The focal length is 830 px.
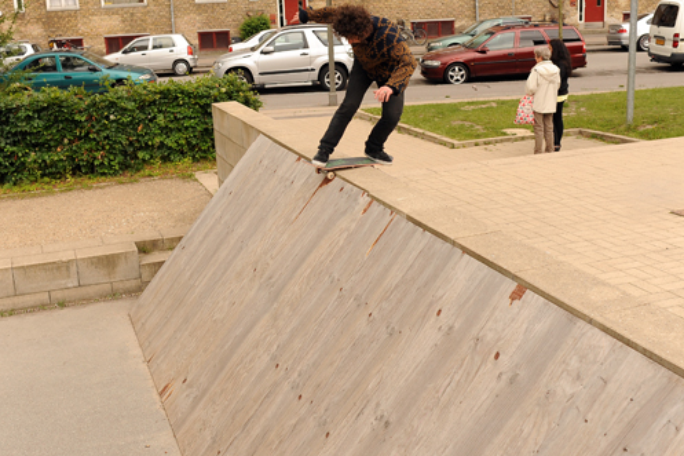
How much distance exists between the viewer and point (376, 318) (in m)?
4.55

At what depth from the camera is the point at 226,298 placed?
6349 mm

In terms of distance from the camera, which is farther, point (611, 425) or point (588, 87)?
point (588, 87)

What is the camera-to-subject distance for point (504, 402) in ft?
11.4

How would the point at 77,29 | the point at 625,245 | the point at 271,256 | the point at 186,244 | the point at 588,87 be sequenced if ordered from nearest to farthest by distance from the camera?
the point at 625,245
the point at 271,256
the point at 186,244
the point at 588,87
the point at 77,29

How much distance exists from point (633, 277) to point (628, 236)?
92cm

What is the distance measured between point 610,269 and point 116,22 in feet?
115

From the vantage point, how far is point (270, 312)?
18.5ft

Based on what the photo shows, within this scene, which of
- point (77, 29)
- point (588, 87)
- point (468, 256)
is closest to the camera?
point (468, 256)

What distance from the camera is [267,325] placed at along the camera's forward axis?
5.55 meters

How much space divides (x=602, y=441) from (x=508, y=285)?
0.99 metres

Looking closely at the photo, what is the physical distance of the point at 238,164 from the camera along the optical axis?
8286 mm

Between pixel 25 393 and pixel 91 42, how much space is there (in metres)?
32.4

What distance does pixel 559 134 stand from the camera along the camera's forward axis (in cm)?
1015

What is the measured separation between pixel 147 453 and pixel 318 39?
1656 centimetres

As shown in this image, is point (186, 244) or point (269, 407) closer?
point (269, 407)

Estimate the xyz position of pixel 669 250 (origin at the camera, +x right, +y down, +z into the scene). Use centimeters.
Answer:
(197, 13, 498)

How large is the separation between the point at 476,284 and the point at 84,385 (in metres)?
3.91

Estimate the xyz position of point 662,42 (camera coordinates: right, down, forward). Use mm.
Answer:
(8364, -4845, 21515)

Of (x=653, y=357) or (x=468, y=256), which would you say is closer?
(x=653, y=357)

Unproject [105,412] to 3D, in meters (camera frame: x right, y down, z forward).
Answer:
(-1.75, 1.36, 6.22)

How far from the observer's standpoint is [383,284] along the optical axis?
4.66 metres

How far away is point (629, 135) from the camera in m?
10.9
